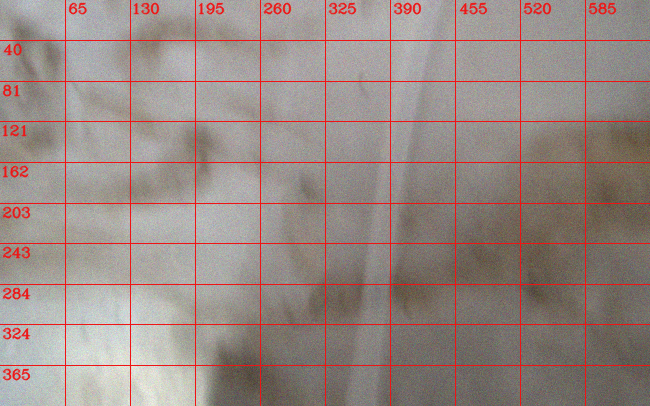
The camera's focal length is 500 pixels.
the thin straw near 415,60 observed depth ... 9.2 cm
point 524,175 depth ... 9.3 cm
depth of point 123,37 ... 9.7 cm
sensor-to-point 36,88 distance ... 10.1 cm
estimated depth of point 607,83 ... 8.9 cm
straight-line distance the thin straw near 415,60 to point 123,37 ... 5.6 cm
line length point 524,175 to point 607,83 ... 2.2 cm
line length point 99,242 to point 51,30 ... 4.0 cm
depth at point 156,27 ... 9.7 cm
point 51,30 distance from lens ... 9.9 cm
